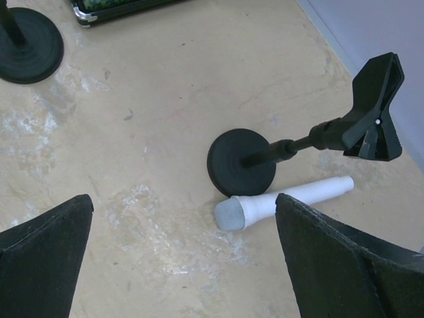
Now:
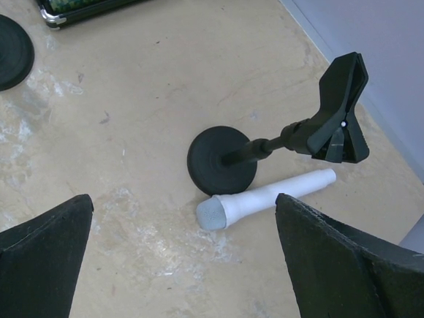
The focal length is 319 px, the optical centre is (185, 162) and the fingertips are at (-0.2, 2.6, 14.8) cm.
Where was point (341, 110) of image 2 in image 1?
[375, 107]
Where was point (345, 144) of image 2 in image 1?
[378, 142]
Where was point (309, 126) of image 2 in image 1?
[343, 122]
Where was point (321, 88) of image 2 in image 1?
[355, 87]
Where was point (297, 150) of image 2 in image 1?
[329, 146]
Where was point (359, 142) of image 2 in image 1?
[392, 141]
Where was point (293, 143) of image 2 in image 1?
[326, 139]
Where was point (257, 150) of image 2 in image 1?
[282, 150]
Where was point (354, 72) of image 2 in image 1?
[391, 71]
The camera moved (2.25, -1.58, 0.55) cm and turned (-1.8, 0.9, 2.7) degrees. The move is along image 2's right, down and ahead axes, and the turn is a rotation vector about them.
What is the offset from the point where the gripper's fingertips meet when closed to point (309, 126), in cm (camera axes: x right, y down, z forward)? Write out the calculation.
Match in image 1: (343, 122)
Lens distortion: small
Corrected for the turn = (343, 122) rotated by (1.8, -0.9, -2.7) degrees = (335, 105)
Shift in x = 335 - 309 = 26 px
Pixels from centre = 335 - 185 = 150 px
Depth = (focal length * move right - pixels from centre * move ahead) / shift = (319 * 2.25 - 150 * 0.55) / 26 = (717.75 - 82.5) / 26 = 635.25 / 26 = 24.4 cm
Right of the camera = (x - centre x) * depth / focal length = (309 - 185) * 24.4 / 319 = 9.5 cm
Down from the camera = (y - centre y) * depth / focal length = (126 - 162) * 24.4 / 319 = -2.8 cm
From the fingertips = (right, down, depth) - fingertips = (9.5, -2.8, 24.4) - (-0.2, 2.6, 14.8) = (9.7, -5.4, 9.6) cm
Would the fingertips close on that exact spot? no
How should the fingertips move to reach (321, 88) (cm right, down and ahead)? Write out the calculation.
Match in image 1: (355, 87)
Lens distortion: small
Corrected for the turn = (355, 87) rotated by (1.8, -0.9, -2.7) degrees = (346, 69)
Shift in x = 346 - 321 = 25 px
Pixels from centre = 346 - 185 = 161 px
Depth = (focal length * move right - pixels from centre * move ahead) / shift = (319 * 2.25 - 161 * 0.55) / 25 = (717.75 - 88.55) / 25 = 629.2 / 25 = 25.2 cm
Right of the camera = (x - centre x) * depth / focal length = (321 - 185) * 25.2 / 319 = 10.7 cm
Down from the camera = (y - centre y) * depth / focal length = (88 - 162) * 25.2 / 319 = -5.8 cm
From the fingertips = (right, down, depth) - fingertips = (10.7, -5.8, 25.2) - (-0.2, 2.6, 14.8) = (10.9, -8.4, 10.4) cm
Would the fingertips close on that exact spot? no
